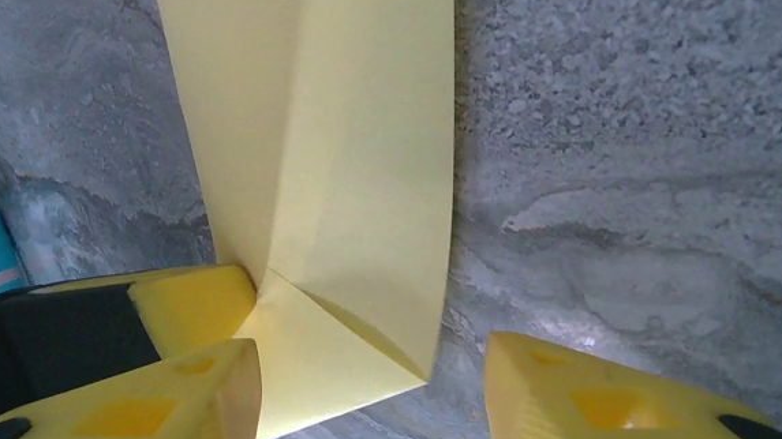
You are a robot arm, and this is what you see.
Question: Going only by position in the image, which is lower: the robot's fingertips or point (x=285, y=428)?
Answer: Point (x=285, y=428).

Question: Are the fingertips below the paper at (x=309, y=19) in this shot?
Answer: Yes.

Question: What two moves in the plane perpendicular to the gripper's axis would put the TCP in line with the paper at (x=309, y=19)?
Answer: Left by 14 mm; up by 49 mm.

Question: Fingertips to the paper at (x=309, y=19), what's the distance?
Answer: Approx. 75 mm.

